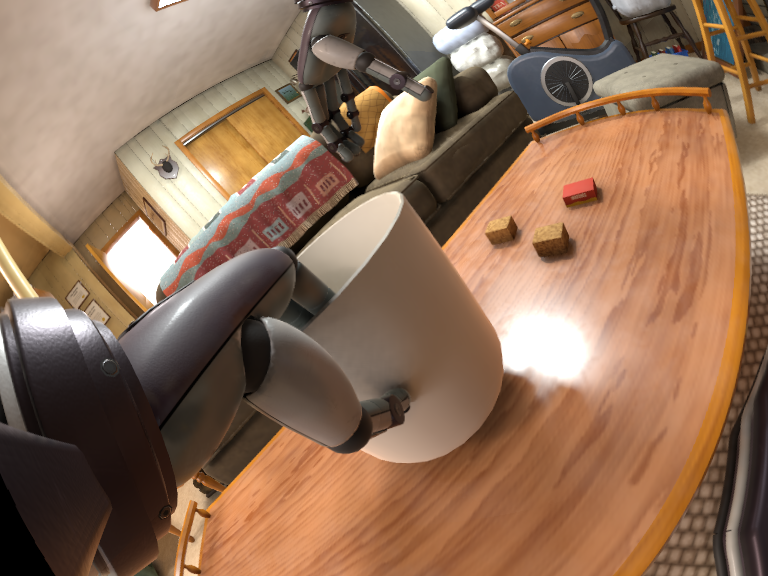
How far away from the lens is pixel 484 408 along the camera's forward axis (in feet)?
0.71

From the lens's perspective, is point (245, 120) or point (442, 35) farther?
point (245, 120)

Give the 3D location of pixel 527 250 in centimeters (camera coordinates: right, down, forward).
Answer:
(21.1, -5.5, 40.8)

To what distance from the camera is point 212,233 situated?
1087 millimetres

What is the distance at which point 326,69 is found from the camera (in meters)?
0.27

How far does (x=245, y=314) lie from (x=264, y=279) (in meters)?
0.02

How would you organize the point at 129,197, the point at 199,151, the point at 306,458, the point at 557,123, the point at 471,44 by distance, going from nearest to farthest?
1. the point at 306,458
2. the point at 557,123
3. the point at 471,44
4. the point at 199,151
5. the point at 129,197

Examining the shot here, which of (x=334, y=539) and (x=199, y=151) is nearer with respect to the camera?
(x=334, y=539)

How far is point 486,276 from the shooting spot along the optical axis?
435 mm

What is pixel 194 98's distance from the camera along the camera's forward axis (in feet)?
7.85

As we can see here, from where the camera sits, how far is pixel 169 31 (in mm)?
1238

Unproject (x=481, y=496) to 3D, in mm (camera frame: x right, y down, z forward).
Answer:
(84, 181, 210)

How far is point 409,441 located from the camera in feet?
0.66

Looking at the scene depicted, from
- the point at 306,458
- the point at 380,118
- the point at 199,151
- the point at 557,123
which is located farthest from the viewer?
the point at 199,151

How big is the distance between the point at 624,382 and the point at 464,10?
6.012 feet

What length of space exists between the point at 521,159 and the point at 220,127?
3237 mm

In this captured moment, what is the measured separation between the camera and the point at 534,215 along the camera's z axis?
17.90 inches

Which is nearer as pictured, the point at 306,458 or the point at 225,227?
the point at 306,458

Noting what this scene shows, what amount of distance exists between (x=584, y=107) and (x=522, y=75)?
1.15 metres

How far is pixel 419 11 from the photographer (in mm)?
1929

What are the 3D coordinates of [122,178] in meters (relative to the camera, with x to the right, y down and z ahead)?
(-2.903, -1.216, 2.316)

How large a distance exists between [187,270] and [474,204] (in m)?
1.14

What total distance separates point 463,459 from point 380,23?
2.58 metres
